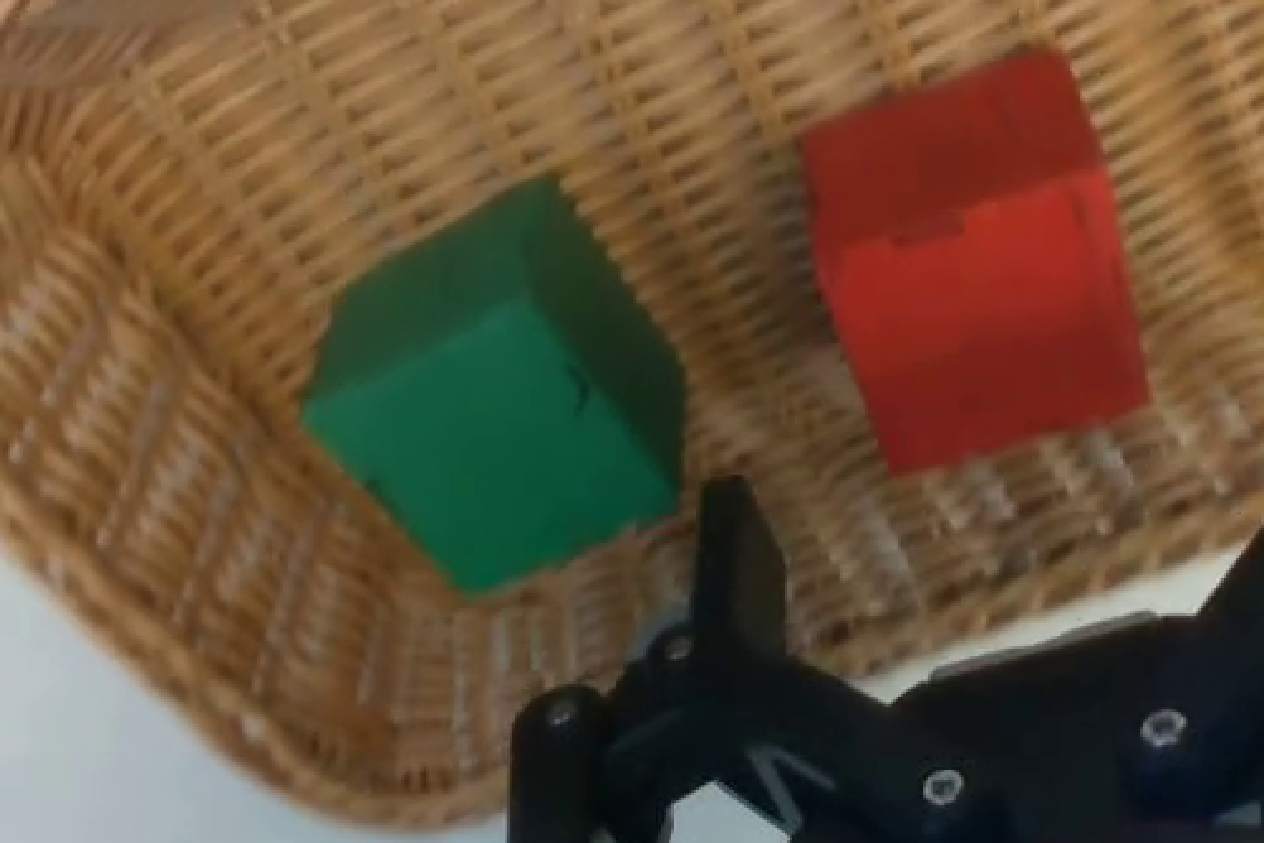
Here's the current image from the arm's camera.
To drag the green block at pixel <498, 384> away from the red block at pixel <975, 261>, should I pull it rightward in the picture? no
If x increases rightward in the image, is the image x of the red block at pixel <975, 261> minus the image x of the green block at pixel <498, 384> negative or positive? positive
